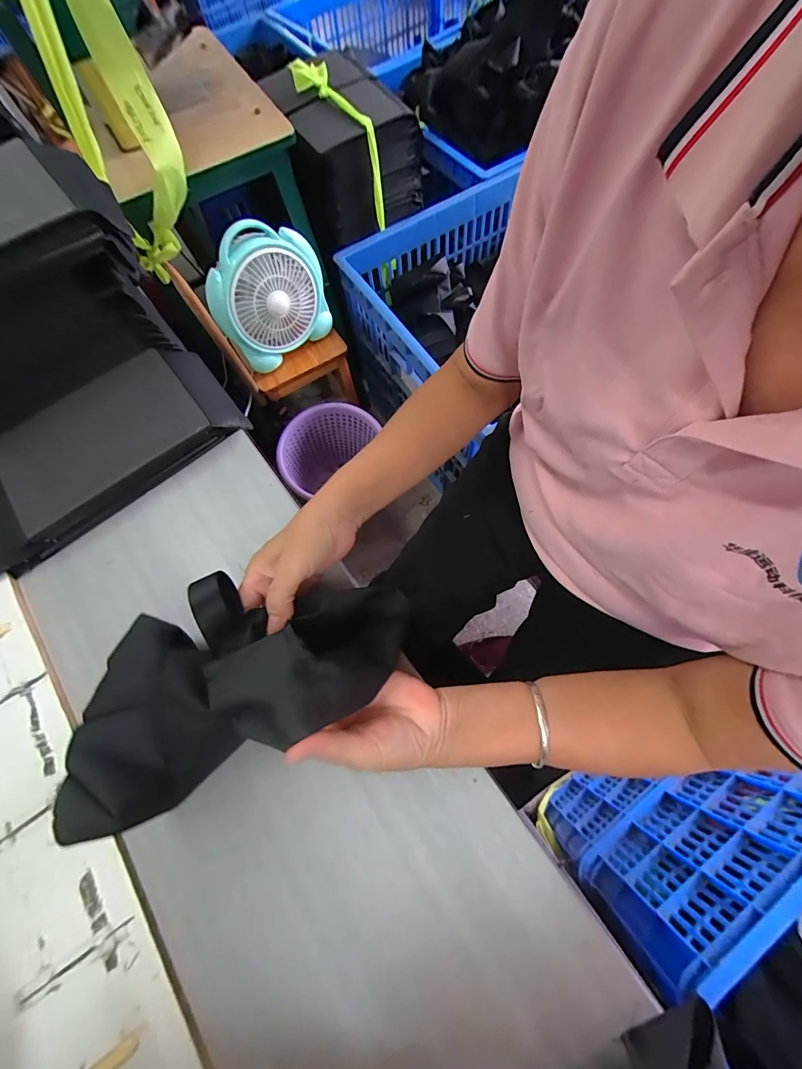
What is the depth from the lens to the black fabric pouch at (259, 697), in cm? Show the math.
Opposite edges: (56, 793), (407, 614)
Physical size parallel to the image plane ~ 31.1 cm
Apparent size = sqrt((407 - 56)**2 + (793 - 614)**2) = 394 px
Focal length ~ 390 px
Distance from the camera = focal length * physical size / apparent size = 390 * 31.1 / 394 = 30.8 cm
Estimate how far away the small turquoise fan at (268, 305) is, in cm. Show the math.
Opposite edges: (233, 223), (312, 342)
Physical size parallel to the image plane ~ 29.2 cm
Apparent size = sqrt((312 - 233)**2 + (342 - 223)**2) = 143 px
Distance from the camera = focal length * physical size / apparent size = 390 * 29.2 / 143 = 79.6 cm
